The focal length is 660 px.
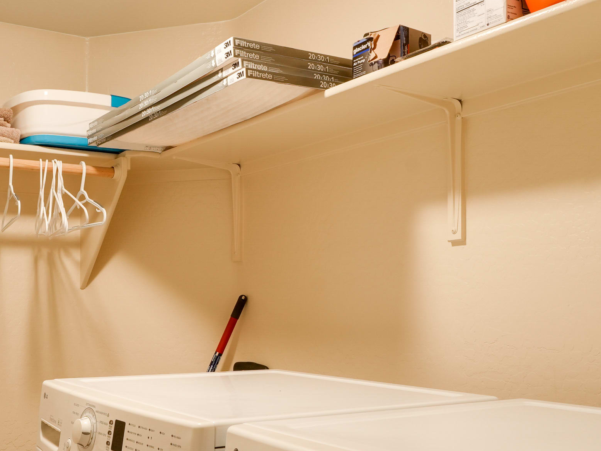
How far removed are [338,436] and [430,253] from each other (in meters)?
0.95

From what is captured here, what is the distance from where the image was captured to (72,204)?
7.56ft

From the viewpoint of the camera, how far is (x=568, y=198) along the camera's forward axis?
1594mm

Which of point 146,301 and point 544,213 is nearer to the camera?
point 544,213

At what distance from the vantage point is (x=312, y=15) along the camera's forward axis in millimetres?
2242

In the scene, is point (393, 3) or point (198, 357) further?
point (198, 357)

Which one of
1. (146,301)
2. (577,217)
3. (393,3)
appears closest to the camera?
(577,217)

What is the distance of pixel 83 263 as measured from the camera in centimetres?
233

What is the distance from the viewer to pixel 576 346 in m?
1.54

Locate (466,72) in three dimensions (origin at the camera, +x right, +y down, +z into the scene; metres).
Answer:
(0.32, -0.31, 1.59)

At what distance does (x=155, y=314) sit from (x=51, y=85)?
965 mm

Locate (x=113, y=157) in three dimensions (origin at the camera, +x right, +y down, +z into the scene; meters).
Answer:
(-0.64, -0.23, 2.22)

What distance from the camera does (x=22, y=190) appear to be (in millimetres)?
2234

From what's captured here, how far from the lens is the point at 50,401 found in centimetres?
133

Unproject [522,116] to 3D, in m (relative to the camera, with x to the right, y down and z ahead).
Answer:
(0.46, -0.23, 1.69)

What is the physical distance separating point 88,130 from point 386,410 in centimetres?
135

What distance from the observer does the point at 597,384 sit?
1.49 meters

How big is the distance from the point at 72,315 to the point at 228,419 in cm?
144

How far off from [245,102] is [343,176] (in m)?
0.46

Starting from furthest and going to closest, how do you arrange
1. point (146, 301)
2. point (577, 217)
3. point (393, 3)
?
point (146, 301), point (393, 3), point (577, 217)

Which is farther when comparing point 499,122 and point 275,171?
point 275,171

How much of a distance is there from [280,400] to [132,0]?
157 centimetres

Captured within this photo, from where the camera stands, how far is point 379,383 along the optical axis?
5.61 ft
